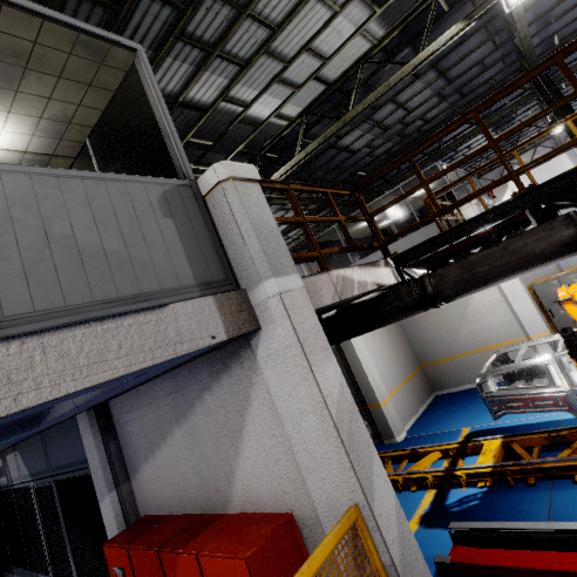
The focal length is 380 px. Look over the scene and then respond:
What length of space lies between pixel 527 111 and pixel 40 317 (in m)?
22.7

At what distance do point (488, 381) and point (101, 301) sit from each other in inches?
260

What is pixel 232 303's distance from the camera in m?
3.32

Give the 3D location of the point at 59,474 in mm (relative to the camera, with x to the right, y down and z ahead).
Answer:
(-4074, 3264, 6609)

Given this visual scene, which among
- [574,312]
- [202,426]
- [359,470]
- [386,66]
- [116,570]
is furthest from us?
[386,66]

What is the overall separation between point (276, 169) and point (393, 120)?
4489mm

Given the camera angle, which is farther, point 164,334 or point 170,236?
point 170,236

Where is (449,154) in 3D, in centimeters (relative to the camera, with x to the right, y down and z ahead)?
(837, -712, 1996)

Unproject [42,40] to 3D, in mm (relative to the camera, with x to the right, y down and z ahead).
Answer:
(-2383, -2409, 3239)

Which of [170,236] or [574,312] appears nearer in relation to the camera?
[170,236]

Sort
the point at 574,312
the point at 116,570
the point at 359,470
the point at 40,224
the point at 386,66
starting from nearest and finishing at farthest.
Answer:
1. the point at 40,224
2. the point at 359,470
3. the point at 116,570
4. the point at 574,312
5. the point at 386,66

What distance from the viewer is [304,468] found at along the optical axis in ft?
11.2

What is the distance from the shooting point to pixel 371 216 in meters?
6.35

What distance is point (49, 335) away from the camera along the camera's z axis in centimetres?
213

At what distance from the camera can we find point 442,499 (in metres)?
7.42

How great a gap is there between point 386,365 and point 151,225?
34.3 ft

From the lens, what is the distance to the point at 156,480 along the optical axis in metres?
4.98

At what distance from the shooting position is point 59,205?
2487 millimetres

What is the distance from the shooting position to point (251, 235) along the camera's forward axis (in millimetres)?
3454

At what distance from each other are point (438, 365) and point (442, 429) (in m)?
3.35

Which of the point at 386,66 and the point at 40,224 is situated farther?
the point at 386,66

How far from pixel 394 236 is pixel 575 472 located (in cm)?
462

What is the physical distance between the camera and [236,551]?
10.8ft
